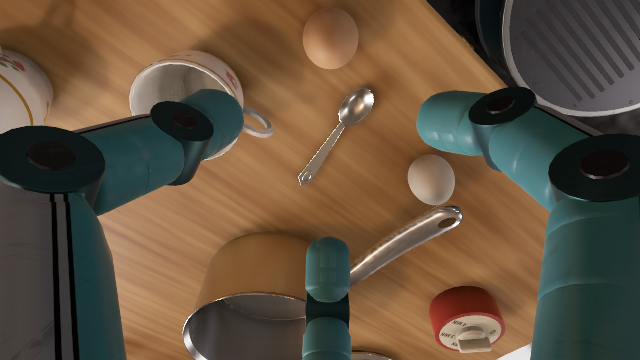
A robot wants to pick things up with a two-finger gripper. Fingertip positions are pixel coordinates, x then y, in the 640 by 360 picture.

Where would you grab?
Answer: [[289, 36], [371, 36]]

